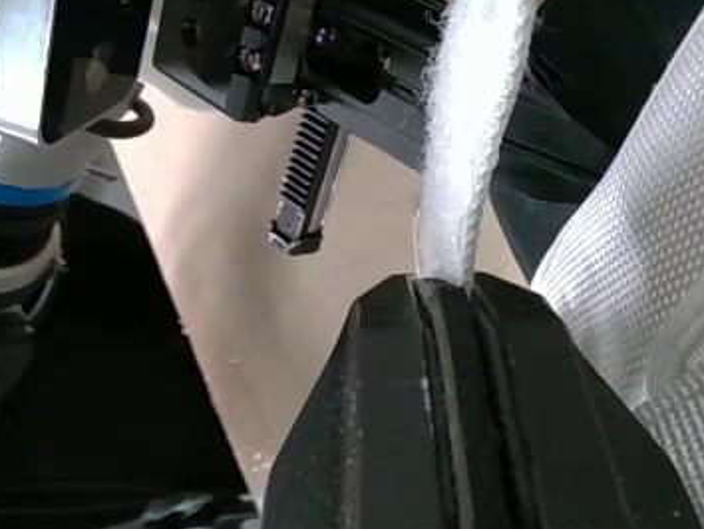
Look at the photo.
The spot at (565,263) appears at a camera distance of 0.111 m.
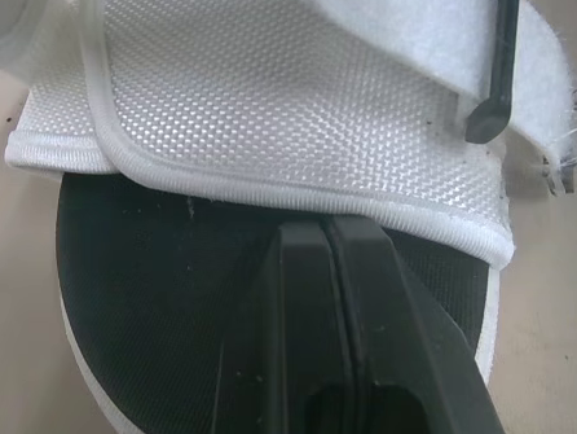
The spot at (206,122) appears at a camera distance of 0.092 m.
